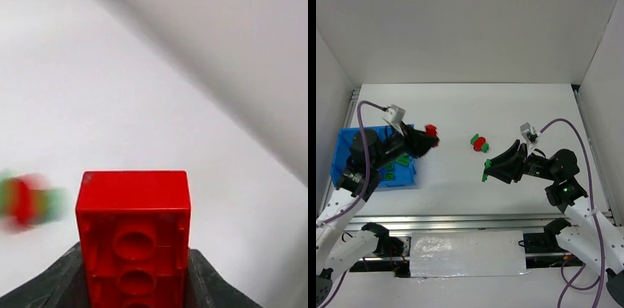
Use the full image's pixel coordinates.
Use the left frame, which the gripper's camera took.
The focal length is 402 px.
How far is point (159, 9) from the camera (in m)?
0.907
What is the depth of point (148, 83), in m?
0.733
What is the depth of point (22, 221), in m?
0.480
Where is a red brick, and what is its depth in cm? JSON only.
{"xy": [134, 267], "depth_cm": 12.2}
